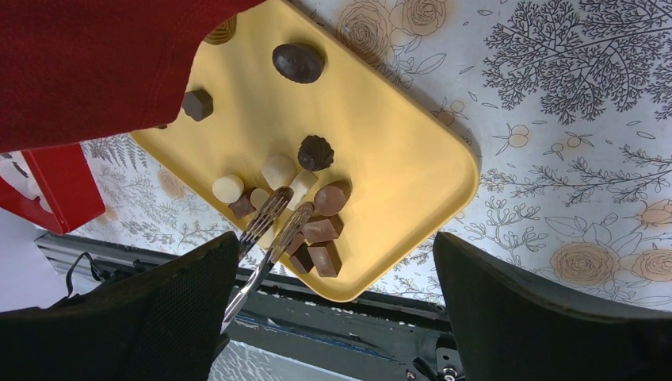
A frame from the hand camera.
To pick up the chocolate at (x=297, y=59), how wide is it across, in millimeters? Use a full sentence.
The real-world width of the chocolate at (x=297, y=59) is close to 35 mm.
